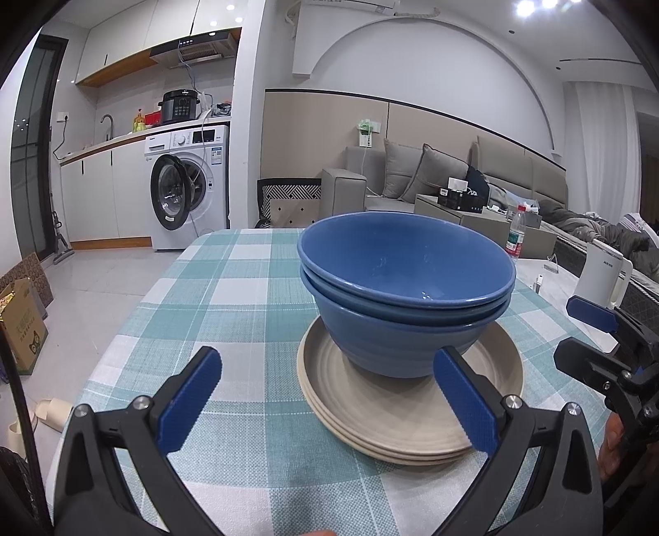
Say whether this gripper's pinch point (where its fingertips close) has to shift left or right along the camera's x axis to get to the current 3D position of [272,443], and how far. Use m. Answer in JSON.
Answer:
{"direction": "left", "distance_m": 0.039}

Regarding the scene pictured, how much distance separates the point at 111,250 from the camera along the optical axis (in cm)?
153.7

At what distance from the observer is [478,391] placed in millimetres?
74

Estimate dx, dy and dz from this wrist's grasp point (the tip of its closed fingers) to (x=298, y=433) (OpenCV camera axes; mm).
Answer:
(-21, 83, 29)

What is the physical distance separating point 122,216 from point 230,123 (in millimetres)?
1144

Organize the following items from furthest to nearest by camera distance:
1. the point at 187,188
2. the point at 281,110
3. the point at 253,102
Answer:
1. the point at 281,110
2. the point at 253,102
3. the point at 187,188

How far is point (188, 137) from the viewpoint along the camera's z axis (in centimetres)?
124.5

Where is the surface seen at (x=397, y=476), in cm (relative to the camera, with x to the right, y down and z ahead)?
(4.8, 13.9, 12.7)

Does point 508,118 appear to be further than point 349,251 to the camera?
Yes

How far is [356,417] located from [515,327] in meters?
0.282

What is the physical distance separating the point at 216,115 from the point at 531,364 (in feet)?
6.229

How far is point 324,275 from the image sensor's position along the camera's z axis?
0.139 meters

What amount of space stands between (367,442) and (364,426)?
0.032 m

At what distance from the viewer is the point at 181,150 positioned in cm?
126.7

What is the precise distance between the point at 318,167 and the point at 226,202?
0.853 metres

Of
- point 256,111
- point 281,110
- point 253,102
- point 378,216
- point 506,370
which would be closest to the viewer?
point 506,370

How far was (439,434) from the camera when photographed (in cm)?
14.6

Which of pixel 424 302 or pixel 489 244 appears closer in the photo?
pixel 424 302

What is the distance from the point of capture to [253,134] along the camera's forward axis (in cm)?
147.1

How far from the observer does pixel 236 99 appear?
1.224m

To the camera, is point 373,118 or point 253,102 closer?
point 253,102

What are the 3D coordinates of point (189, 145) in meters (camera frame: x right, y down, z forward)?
(-0.868, -0.810, 1.266)

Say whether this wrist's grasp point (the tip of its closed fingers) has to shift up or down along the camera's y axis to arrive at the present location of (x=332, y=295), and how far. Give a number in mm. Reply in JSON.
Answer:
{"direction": "up", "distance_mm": 23}

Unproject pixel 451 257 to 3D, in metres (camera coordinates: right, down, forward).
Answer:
(0.123, -0.016, 0.231)

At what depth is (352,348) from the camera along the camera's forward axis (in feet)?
0.528

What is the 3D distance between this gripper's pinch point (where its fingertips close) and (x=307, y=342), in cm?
8.2

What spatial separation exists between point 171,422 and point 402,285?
23.5 centimetres
